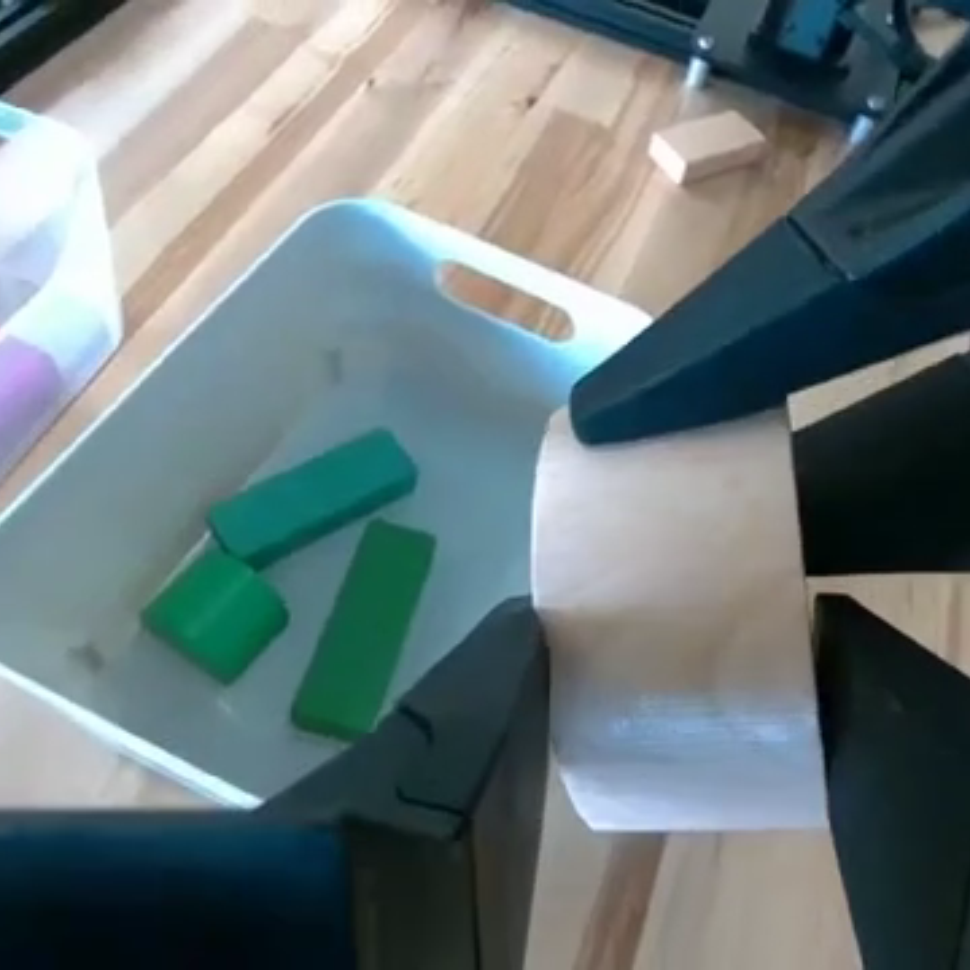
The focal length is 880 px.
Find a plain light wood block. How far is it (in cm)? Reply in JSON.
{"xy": [666, 537], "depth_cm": 9.8}
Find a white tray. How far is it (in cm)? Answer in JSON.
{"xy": [332, 351], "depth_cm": 35.2}
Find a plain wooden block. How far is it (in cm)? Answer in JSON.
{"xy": [715, 144], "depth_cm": 48.8}
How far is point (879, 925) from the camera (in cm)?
7.9
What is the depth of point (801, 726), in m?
0.091
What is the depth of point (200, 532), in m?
0.313
